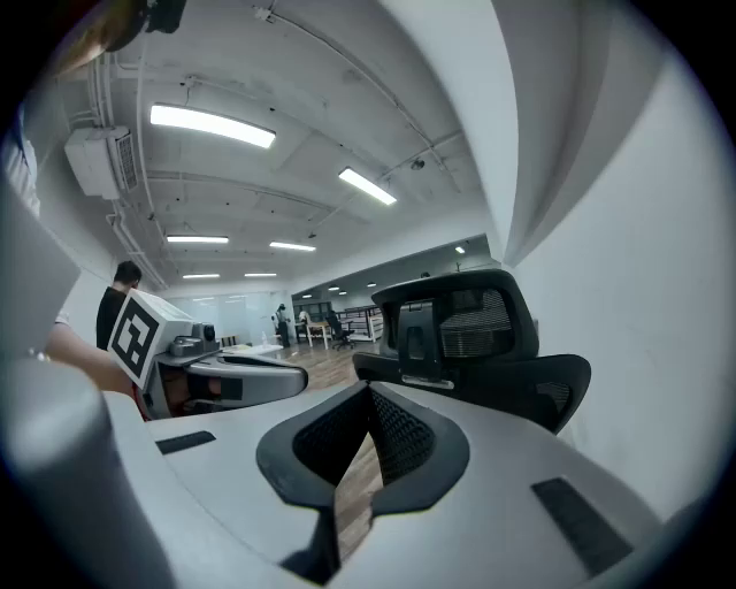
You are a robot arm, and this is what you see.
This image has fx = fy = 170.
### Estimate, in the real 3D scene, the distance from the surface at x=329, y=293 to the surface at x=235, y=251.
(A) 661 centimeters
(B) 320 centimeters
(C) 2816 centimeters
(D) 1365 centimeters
B

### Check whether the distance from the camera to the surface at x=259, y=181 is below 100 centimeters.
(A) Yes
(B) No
B

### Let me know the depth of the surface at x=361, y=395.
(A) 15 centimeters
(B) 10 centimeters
B

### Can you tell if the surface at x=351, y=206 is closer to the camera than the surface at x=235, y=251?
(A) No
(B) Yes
B

